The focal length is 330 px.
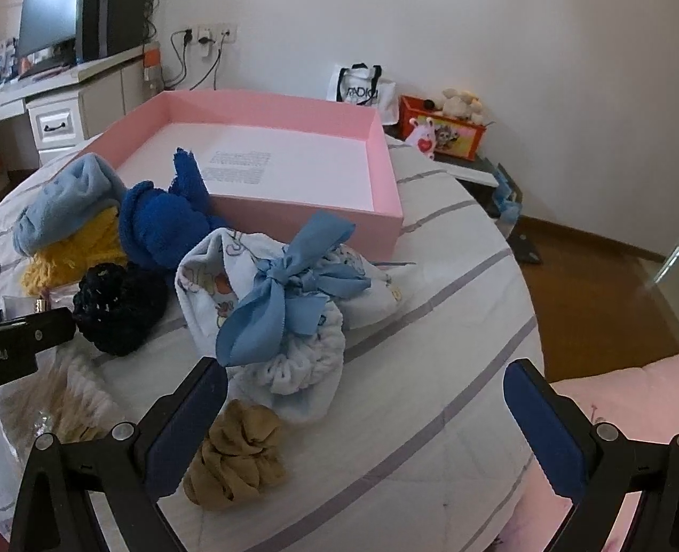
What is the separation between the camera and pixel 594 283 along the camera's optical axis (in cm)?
160.1

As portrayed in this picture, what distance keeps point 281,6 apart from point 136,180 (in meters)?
1.186

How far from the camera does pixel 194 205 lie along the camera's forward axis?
19.5 cm

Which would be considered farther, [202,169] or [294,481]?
[202,169]

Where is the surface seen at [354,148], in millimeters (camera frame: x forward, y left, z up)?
(402, -18, 162)

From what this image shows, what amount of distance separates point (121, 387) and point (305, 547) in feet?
0.443

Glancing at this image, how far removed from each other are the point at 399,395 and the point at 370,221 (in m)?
0.114

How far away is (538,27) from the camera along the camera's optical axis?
3.083 ft

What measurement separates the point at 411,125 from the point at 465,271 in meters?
1.097

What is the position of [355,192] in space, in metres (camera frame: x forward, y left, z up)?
(0.333, -0.016, 0.086)

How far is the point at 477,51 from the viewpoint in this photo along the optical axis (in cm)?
108.4

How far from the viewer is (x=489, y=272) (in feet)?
0.927

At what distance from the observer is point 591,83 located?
107.9cm

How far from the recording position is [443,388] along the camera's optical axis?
19.6 centimetres

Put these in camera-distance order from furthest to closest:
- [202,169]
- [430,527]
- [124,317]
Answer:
[202,169] → [124,317] → [430,527]

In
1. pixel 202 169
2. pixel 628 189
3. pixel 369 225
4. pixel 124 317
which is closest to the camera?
pixel 124 317

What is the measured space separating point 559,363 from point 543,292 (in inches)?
16.44

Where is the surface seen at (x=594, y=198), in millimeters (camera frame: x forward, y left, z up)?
(1588, -1599, 483)

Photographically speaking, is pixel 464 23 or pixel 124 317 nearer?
pixel 124 317

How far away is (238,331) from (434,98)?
4.855ft

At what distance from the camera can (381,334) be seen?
0.717 feet

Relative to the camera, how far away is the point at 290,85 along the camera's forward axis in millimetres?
1246
